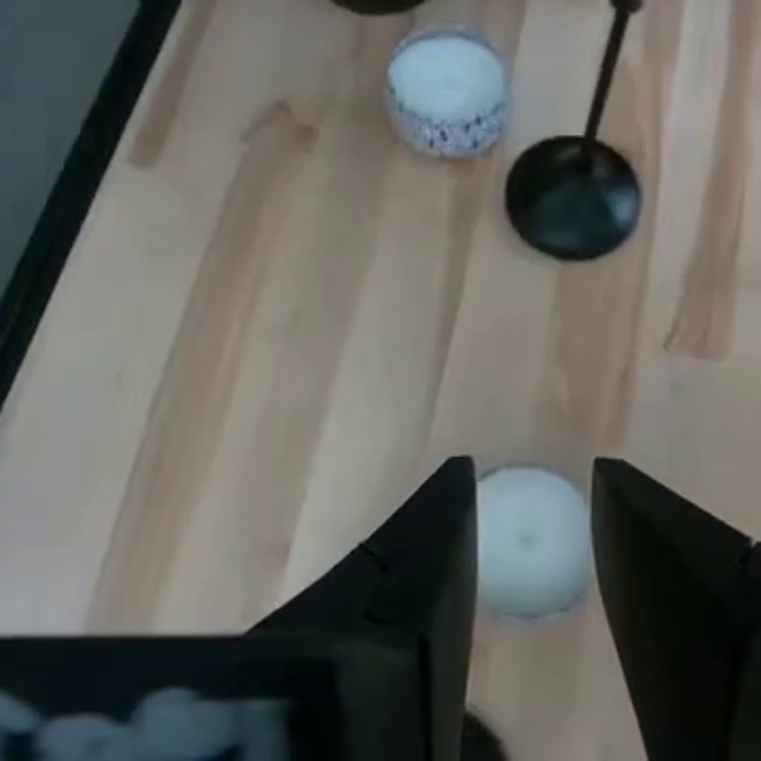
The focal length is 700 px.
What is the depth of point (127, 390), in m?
0.306
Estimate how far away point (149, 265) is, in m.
0.326
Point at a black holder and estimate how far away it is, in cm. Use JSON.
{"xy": [573, 187], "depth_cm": 33.4}
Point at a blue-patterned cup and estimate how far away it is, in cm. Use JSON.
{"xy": [447, 85], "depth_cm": 32.5}
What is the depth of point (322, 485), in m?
0.298
